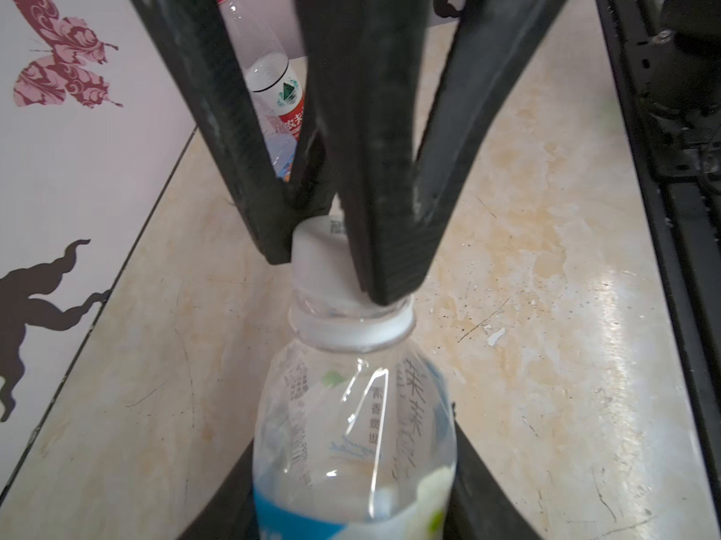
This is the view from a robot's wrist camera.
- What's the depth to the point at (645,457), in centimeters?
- Approximately 23.1 cm.
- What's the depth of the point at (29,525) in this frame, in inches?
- Approximately 14.0 in.
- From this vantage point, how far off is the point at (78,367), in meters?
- Approximately 0.438 m.
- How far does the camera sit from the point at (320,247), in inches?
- Approximately 2.8 in.
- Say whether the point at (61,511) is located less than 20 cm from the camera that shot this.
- Nope.
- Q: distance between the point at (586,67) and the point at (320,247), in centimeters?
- Approximately 49.8 cm.
